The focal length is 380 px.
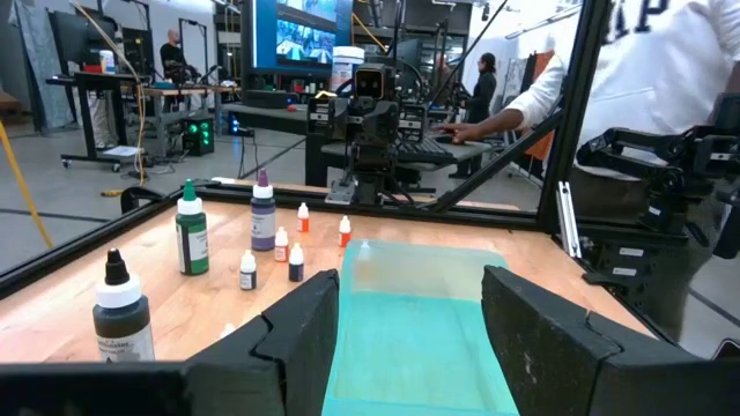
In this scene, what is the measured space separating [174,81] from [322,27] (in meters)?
3.073

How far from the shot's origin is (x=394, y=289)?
498mm

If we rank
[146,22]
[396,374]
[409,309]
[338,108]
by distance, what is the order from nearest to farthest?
[396,374] < [409,309] < [338,108] < [146,22]

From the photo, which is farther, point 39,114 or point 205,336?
point 39,114

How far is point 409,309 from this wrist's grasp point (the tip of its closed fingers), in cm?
37.3

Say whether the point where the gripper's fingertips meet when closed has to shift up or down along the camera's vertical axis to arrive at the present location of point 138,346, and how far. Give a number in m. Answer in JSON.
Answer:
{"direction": "down", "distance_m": 0.087}

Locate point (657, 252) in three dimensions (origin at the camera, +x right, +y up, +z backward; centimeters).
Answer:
(61.6, -8.7, -80.4)

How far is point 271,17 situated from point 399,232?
99.7 cm

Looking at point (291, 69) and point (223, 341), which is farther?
point (291, 69)

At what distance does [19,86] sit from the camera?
4.234 m

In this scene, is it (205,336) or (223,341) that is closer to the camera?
(223,341)

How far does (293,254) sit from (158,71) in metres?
4.499

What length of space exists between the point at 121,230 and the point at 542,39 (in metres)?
4.486

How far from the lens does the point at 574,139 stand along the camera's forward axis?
73.7cm

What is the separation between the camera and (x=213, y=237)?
2.008 ft

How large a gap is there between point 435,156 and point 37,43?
5073 mm

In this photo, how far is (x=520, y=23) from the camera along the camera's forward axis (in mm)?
4103

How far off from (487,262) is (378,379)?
0.208 m

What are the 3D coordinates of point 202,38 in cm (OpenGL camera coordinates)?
(-195.8, 199.6, -427.3)

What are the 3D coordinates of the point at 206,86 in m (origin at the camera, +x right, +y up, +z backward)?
(-1.781, 1.348, -3.979)

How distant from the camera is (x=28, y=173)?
3.343m

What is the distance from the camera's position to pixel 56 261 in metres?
0.481

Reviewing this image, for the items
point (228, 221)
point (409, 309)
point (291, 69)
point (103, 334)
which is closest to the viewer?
point (103, 334)

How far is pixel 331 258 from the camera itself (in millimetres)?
582

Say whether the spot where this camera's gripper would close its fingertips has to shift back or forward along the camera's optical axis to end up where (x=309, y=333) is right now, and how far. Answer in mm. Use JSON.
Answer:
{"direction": "back", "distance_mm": 37}

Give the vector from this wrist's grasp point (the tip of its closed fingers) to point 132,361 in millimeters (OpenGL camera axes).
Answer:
(-200, -98, -183)

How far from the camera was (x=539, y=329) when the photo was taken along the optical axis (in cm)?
7.5
